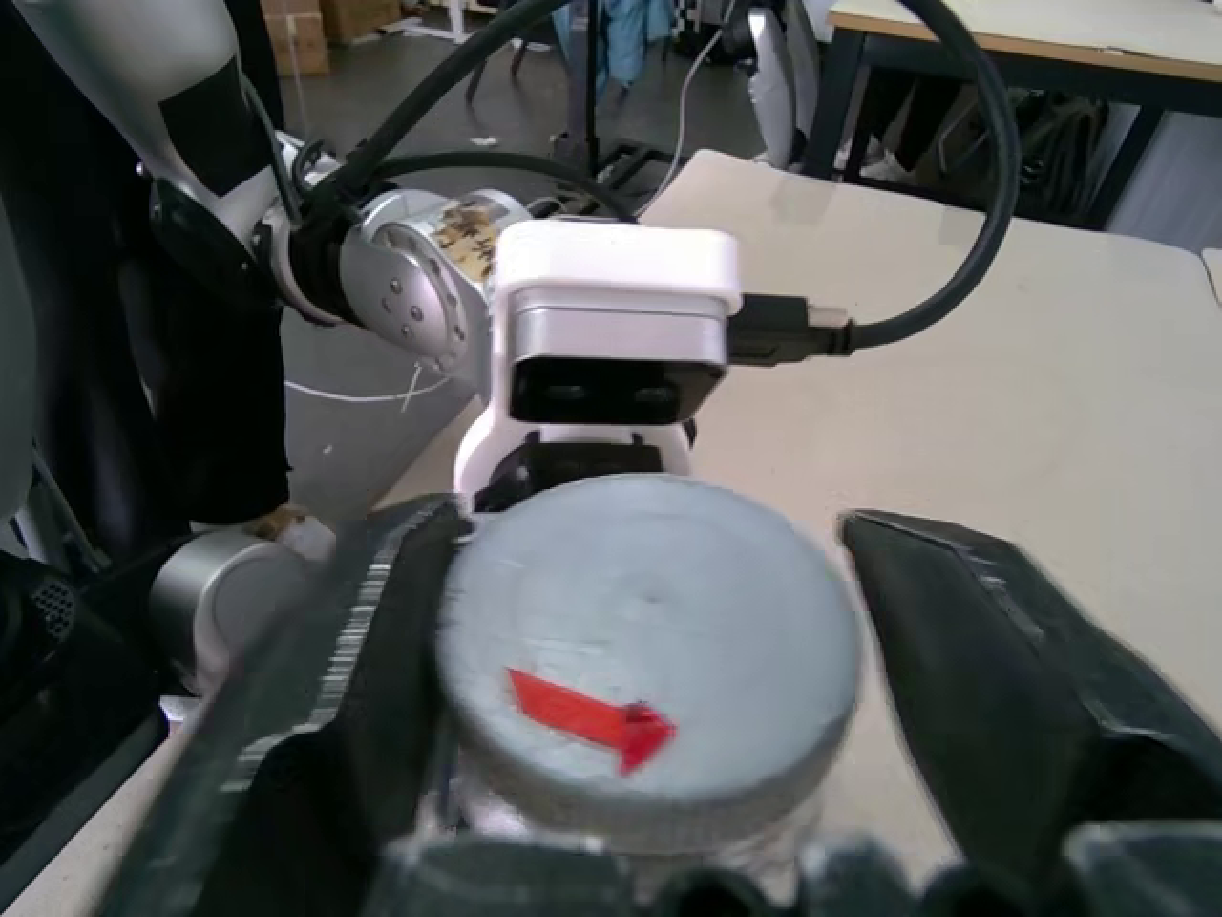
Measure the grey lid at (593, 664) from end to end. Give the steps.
Actual span ≈ 4.4 cm
Opposite edges: (440, 664), (858, 664)
Span in pixels = 858 − 440 = 418 px
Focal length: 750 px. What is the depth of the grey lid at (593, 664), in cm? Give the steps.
Distance = focal length × actual span / span in pixels = 750 × 4.4 / 418 = 7.9 cm
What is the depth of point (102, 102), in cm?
26.5
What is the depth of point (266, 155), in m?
0.305
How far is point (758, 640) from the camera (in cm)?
8.2
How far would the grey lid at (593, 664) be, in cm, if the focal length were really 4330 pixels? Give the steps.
Distance = focal length × actual span / span in pixels = 4330 × 4.4 / 418 = 45.6 cm
